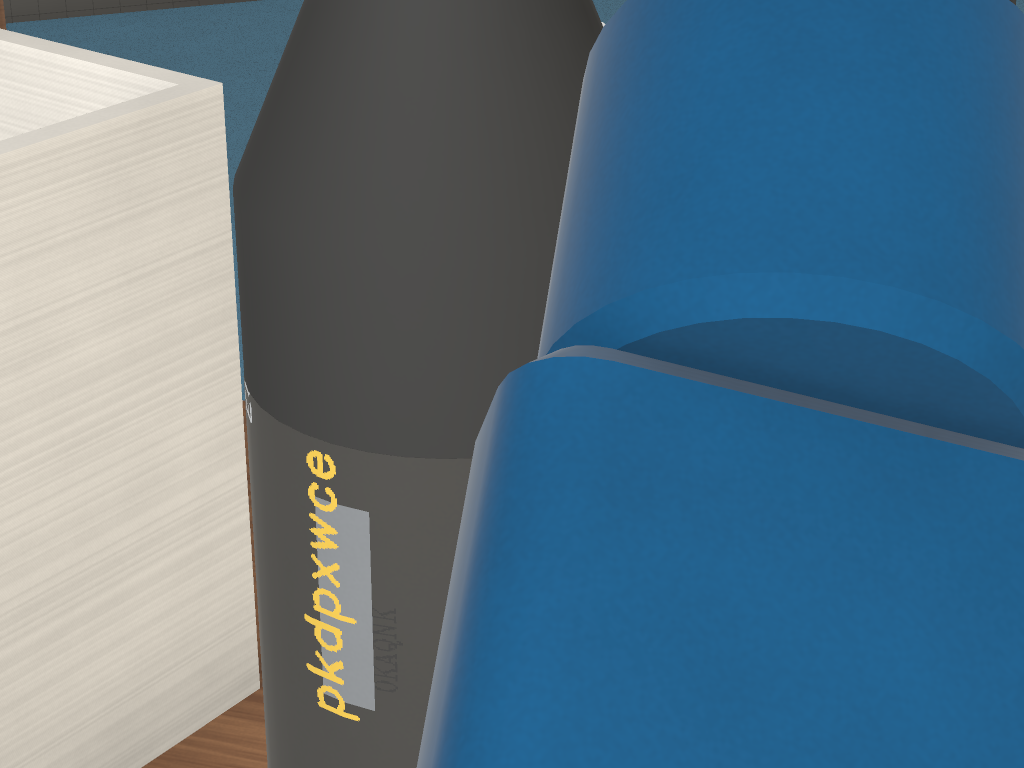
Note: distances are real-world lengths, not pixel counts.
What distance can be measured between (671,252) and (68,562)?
0.290 m

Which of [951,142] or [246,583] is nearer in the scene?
[951,142]

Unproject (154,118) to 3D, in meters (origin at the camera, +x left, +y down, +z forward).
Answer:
(0.081, -0.060, 0.422)

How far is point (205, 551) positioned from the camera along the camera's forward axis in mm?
476

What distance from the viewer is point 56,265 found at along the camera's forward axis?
16.13 inches

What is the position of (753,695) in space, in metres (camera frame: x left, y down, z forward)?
(-0.021, 0.027, 0.162)

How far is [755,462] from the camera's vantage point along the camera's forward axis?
173 mm

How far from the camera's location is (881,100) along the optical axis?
0.183 metres

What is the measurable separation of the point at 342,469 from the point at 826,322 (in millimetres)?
157

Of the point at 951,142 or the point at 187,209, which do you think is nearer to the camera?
the point at 951,142

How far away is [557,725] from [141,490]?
309 millimetres

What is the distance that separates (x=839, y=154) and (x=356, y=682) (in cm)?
18.3

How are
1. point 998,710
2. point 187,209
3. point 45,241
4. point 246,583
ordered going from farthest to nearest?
point 246,583, point 187,209, point 45,241, point 998,710

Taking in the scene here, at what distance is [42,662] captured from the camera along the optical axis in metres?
0.439

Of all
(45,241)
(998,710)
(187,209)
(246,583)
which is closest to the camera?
(998,710)

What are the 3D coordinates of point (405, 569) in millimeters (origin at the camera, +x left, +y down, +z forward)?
(18, 32, 321)

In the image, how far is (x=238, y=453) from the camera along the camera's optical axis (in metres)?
0.476

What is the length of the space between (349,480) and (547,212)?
5.8 centimetres

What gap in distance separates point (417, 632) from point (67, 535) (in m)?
0.139

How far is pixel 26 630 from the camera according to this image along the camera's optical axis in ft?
1.417

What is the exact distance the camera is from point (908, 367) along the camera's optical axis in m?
0.177

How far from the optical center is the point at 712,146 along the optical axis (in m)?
0.183

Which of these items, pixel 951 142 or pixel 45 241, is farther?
pixel 45 241
